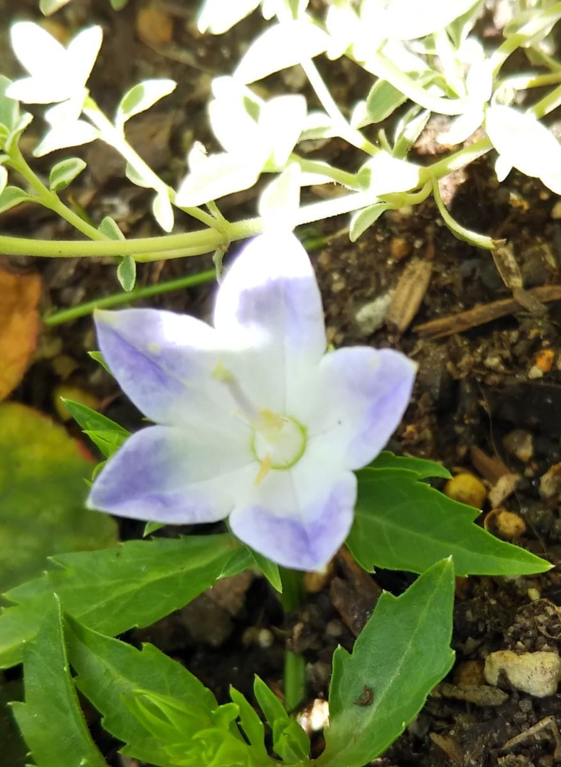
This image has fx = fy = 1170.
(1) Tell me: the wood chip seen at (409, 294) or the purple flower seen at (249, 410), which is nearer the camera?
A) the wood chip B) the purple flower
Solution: B
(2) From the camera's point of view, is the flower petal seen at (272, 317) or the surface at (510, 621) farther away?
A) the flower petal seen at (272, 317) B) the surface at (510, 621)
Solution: B
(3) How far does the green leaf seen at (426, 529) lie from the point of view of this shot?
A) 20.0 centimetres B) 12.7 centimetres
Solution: B
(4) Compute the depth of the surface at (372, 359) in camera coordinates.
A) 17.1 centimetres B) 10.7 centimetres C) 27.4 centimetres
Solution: B
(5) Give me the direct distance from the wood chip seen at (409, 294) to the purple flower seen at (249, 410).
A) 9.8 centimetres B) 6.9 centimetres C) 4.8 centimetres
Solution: C
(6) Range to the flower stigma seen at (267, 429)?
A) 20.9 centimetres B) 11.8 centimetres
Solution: B
